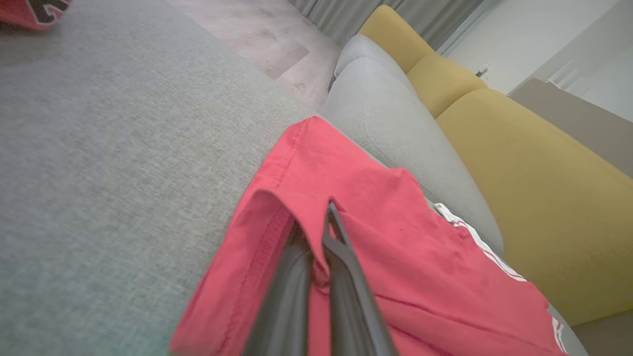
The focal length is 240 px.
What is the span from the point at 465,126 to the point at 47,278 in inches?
56.61

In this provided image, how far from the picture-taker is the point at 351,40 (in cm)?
212.3

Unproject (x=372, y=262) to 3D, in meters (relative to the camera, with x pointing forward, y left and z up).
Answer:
(0.149, -0.034, -0.045)

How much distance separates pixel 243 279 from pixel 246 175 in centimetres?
6.9

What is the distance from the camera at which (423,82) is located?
1921 mm

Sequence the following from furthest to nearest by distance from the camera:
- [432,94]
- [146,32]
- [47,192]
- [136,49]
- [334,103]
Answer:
[432,94], [334,103], [146,32], [136,49], [47,192]

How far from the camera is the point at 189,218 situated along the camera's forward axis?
11.2 cm

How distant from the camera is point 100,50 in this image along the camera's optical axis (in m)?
0.144

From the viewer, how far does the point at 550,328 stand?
0.262 meters

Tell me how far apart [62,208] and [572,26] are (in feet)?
7.632

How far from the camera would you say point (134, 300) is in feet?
0.273

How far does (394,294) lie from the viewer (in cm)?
14.4

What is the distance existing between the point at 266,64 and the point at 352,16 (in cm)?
236.7

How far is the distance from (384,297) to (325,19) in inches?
143.83

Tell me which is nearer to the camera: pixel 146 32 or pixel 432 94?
pixel 146 32

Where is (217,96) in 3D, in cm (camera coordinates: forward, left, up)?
(18.6, 7.7, 7.2)

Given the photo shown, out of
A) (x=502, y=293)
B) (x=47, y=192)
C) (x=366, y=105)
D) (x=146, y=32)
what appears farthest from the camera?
(x=366, y=105)

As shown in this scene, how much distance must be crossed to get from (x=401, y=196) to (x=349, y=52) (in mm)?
1735

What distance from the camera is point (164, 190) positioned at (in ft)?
0.371

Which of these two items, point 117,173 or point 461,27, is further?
point 461,27

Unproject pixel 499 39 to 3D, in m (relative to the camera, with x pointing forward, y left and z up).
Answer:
(1.980, -1.551, 1.275)

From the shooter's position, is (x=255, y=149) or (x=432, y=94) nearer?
(x=255, y=149)

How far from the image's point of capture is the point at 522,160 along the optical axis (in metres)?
0.816
